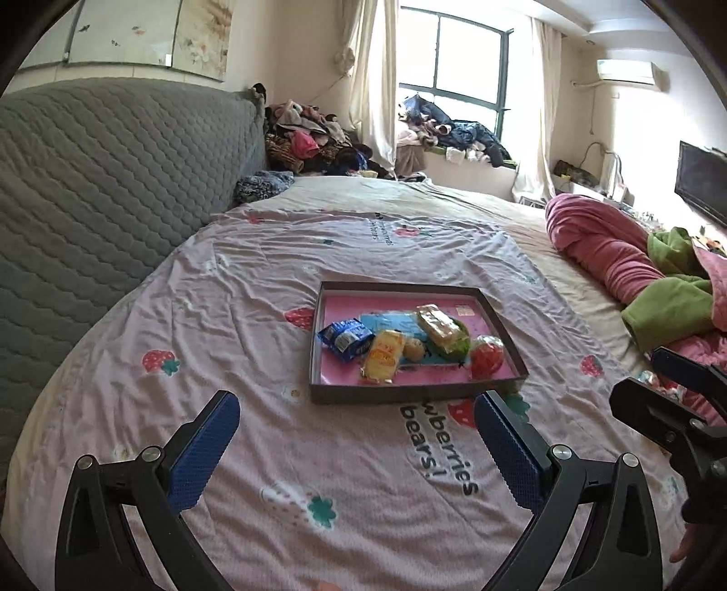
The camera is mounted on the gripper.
Q: What margin of depth does the spot at pixel (329, 103) have over the spot at pixel (303, 548) (metres)? Reply in plain English.
A: Approximately 1.836 meters.
Q: What margin of depth does the spot at pixel (276, 359) have over the bed at (282, 454) (metres)? Reply in plain English.
A: Approximately 0.116 meters.
Q: What margin of depth does the spot at pixel (368, 96) have over the tray at (416, 392) (metres)? Reply in plain English.
A: Approximately 1.595 meters.
Q: What margin of depth does the spot at pixel (213, 170) have over the spot at pixel (448, 357) (metres)? Reply in plain English.
A: Approximately 0.490 meters.
Q: Is the camera more than 0.5 meters away from the spot at pixel (308, 239)?
A: Yes.
